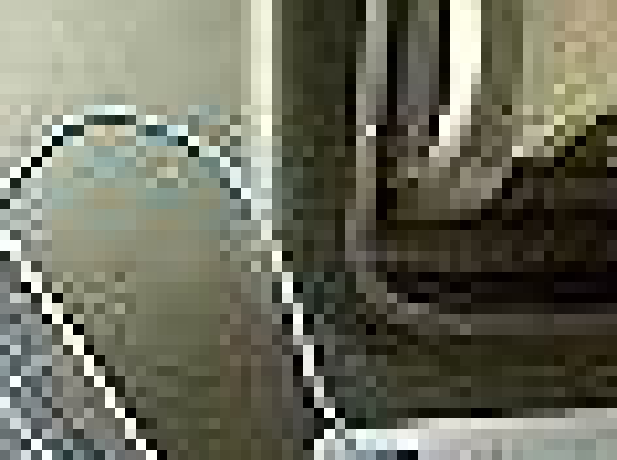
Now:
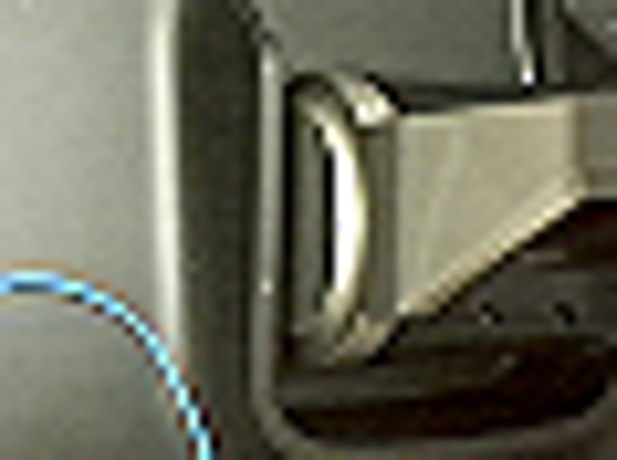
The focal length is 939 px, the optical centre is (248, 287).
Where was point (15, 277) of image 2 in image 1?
[98, 109]
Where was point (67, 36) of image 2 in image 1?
out of view
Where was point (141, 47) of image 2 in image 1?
out of view
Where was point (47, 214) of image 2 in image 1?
[135, 43]
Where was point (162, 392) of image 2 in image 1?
[250, 240]
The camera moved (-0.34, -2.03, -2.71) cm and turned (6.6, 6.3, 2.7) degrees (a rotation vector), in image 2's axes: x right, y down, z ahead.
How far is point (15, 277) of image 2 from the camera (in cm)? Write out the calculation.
Same point in image 1: (98, 109)
Lens distortion: small
Corrected for the turn = (98, 109) rotated by (-6.6, -6.3, -2.7) degrees = (-13, 226)
Parallax in y = 226 − 277 = -51 px
Pixels from centre = 226 − 287 = -61 px
Depth = (focal length × move down − pixels from centre × move ahead) / parallax = (939 × (-2.03) − (-61) × (-2.71)) / (-51) = (-1906.17 − 165.31) / (-51) = -2071.48 / (-51) = 40.6 cm
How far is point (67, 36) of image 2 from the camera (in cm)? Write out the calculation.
Same point in image 1: out of view, so can't triangulate
Estimated depth ≈ 41.6 cm
